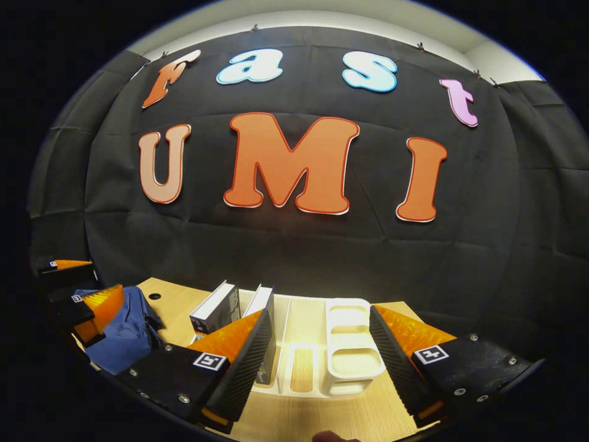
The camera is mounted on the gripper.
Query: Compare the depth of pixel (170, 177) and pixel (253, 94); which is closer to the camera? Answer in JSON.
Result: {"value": "pixel (253, 94)"}
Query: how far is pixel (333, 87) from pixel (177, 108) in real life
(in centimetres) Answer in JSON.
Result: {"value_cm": 52.0}
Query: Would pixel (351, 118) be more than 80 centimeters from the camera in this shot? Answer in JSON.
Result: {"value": false}
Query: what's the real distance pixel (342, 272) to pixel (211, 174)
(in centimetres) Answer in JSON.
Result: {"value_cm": 51.7}
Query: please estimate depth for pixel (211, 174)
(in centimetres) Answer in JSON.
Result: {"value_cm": 52.8}
